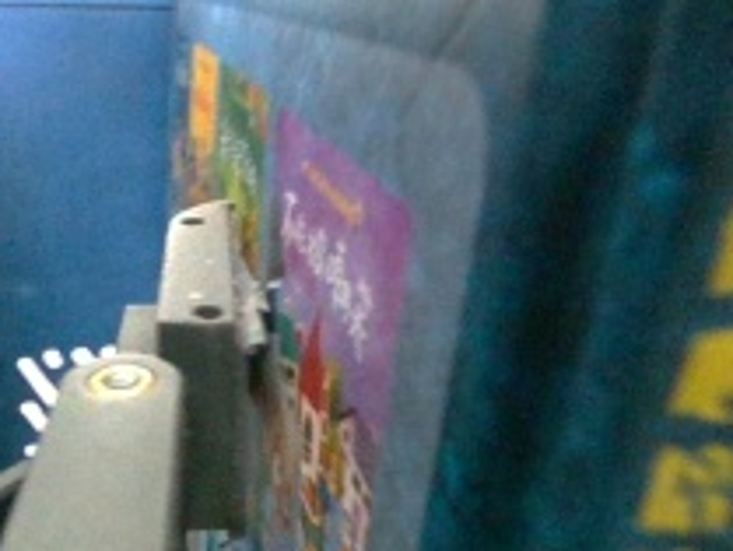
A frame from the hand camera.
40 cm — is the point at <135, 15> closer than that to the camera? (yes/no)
Yes
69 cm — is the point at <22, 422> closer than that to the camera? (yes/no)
Yes
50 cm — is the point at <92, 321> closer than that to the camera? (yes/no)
Yes
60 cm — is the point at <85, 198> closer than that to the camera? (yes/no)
Yes
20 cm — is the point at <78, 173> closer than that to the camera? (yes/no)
No
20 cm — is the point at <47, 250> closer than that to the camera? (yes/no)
No
